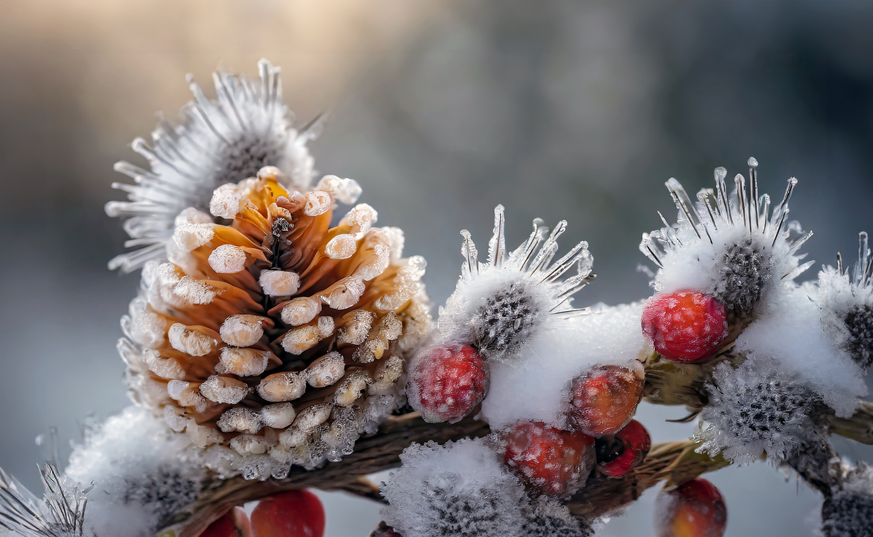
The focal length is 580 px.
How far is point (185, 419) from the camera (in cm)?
7.4
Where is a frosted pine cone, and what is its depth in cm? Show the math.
Location: (276, 326)
Endpoints: (171, 426), (399, 229)
Apparent size = √((399 - 171)² + (426 - 229)²) = 301 px
Actual size ≈ 3.8 cm
Depth = focal length × actual size / apparent size = 580 × 3.8 / 301 = 7.3 cm
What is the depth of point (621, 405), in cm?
7.1
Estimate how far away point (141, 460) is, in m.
0.082
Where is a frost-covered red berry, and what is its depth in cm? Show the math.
Location: (684, 325)
Endpoints: (643, 318), (726, 331)
Apparent size = √((726 - 643)² + (331 - 318)²) = 84 px
Actual size ≈ 1.0 cm
Depth = focal length × actual size / apparent size = 580 × 1.0 / 84 = 6.9 cm
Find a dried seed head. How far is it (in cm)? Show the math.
Location: (727, 243)
Endpoints: (640, 246), (811, 234)
Apparent size = √((811 - 640)² + (246 - 234)²) = 171 px
Actual size ≈ 2.1 cm
Depth = focal length × actual size / apparent size = 580 × 2.1 / 171 = 7.1 cm
